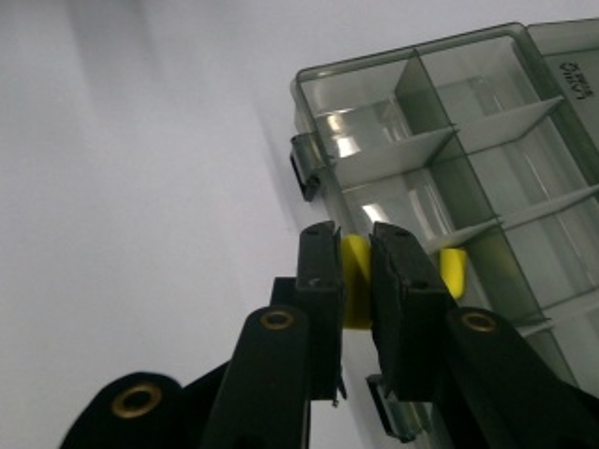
From where the picture was taken, pixel <137, 343> is about 19.7 cm away.
Measured from the camera, pixel <289, 21> is 25.5 cm away.
Along the camera's viewing axis, pixel <218, 322> is 20.1 cm out.
The depth at pixel <204, 272> is 20.8 cm.
From where the picture was taken, pixel <8, 307> is about 19.9 cm away.
Pixel <109, 173> lies at roughly 22.0 cm from the camera.
In camera coordinates, pixel <588, 305> has a depth of 17.7 cm.
